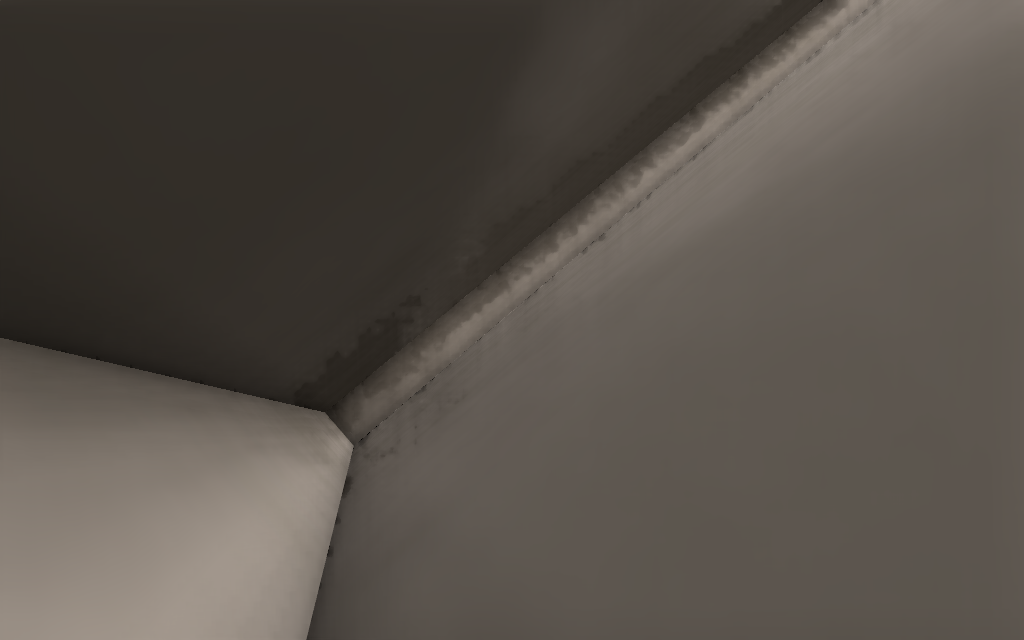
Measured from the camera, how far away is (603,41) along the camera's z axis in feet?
1.38

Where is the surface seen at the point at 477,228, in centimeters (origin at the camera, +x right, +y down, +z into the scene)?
(-3.8, -10.1, 78.6)

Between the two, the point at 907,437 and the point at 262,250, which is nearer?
the point at 907,437

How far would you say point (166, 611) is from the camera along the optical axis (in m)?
0.15

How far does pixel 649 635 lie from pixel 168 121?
14.3 cm

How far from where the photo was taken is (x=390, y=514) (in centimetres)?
32.7

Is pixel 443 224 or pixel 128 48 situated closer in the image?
pixel 128 48

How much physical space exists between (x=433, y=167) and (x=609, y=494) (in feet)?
0.91

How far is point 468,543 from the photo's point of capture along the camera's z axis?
18.3 centimetres

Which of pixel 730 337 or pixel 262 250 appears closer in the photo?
pixel 730 337

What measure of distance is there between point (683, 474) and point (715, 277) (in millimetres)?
143

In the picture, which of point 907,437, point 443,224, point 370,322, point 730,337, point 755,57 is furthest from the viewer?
point 755,57

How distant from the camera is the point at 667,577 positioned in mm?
94

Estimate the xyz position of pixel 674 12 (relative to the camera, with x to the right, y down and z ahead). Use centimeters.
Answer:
(11.6, -22.0, 51.1)

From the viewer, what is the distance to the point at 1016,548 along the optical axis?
0.06 metres

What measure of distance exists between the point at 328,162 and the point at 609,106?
50.1 cm

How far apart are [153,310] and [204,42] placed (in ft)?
0.47

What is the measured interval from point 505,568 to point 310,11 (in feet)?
0.42

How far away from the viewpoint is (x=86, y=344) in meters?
0.24

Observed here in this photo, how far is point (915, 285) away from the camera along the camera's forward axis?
118mm

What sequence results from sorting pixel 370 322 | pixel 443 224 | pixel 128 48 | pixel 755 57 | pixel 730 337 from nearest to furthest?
pixel 128 48
pixel 730 337
pixel 443 224
pixel 370 322
pixel 755 57

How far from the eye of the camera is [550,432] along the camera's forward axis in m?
0.23

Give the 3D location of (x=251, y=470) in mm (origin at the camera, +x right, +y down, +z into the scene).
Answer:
(-131, 76, 360)
